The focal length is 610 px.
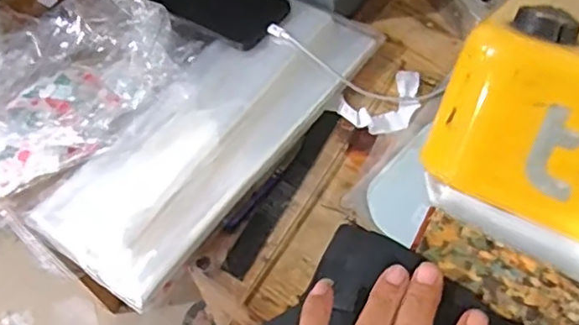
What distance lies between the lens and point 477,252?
1.202 feet

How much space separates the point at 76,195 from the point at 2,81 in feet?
0.520

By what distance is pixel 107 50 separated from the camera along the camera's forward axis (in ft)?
2.159

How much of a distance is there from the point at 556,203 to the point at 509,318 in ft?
0.815

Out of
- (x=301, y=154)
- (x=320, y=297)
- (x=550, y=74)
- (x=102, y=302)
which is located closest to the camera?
(x=550, y=74)

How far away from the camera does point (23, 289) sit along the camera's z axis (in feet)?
4.307

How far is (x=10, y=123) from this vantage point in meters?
0.597

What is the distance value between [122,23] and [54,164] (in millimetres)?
175

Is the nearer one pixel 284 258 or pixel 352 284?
pixel 352 284

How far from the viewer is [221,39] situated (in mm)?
651

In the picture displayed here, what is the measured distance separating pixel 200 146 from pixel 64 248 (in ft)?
0.495

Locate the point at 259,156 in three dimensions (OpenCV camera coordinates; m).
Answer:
(-0.028, -0.006, 0.571)

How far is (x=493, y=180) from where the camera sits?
0.127 metres

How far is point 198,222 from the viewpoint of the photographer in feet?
1.765

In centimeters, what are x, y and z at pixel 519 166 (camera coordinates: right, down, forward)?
(4.6, 0.1, 12.3)

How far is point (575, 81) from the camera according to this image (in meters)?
0.114

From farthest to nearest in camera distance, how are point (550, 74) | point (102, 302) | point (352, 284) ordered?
point (102, 302)
point (352, 284)
point (550, 74)

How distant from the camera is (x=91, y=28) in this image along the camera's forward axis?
646 millimetres

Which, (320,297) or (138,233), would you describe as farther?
(138,233)

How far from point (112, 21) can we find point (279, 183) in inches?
10.26

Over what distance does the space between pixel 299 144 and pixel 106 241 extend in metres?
0.198

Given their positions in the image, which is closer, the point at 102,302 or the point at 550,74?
the point at 550,74

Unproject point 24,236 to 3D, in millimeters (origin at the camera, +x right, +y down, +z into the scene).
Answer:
(-228, 64, 523)
